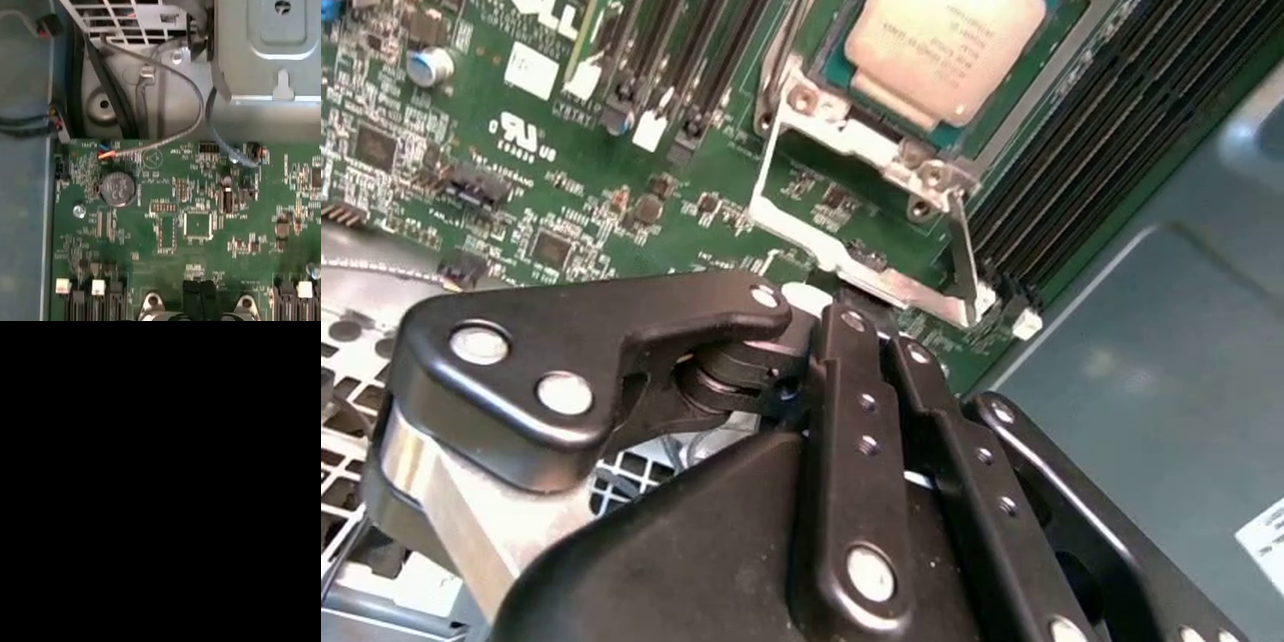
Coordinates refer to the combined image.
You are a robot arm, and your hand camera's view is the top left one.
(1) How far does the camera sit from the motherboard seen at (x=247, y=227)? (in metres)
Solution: Looks like 0.202 m.
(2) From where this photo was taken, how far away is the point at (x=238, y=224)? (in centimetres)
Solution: 20.3 cm from the camera.
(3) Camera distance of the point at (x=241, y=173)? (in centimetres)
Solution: The camera is 20.3 cm from the point at (x=241, y=173).
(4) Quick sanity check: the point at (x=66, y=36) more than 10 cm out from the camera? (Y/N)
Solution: Y
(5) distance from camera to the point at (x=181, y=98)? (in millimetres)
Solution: Somewhere near 223 mm.
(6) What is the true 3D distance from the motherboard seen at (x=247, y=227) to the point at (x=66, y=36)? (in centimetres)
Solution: That's roughly 16.7 cm.
